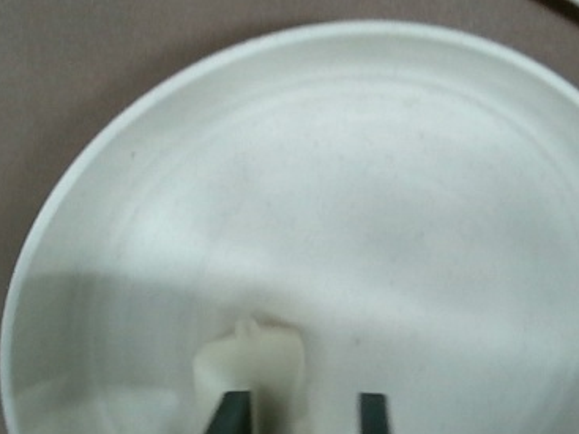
- Pixel x=18, y=49 and pixel x=467, y=403: which is further from the camera?
- It would be pixel x=467, y=403.
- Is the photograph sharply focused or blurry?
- The photograph is rather blurry.
- Measure how far the plate at pixel x=464, y=232 and the small cream bun at pixel x=259, y=373 are from each other.
- roughly 7.3 cm
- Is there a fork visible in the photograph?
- No, there is no fork visible in the photograph.
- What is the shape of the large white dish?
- The large white dish is round.
- Depth reading at pixel x=311, y=395?
- About 19.2 cm from the camera.
- Distance of the plate at pixel x=464, y=232 from the lens?
- Somewhere near 18.0 cm.
